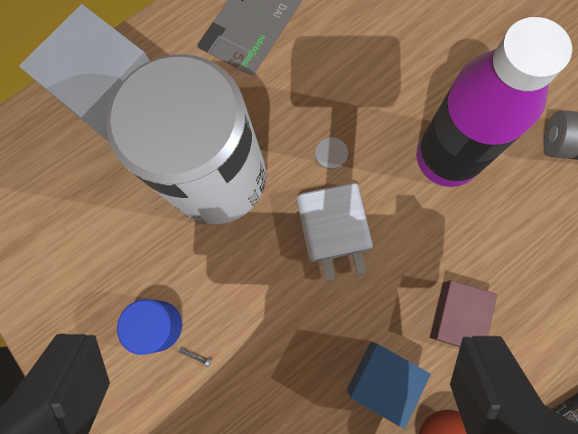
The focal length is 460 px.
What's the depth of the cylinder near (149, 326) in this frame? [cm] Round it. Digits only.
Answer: 30
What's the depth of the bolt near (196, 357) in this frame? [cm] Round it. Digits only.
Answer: 31
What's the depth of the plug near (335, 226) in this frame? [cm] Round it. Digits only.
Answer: 32
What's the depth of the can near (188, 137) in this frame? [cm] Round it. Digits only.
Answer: 24
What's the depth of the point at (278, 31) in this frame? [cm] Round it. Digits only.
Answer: 37
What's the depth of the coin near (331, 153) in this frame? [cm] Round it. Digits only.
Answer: 34
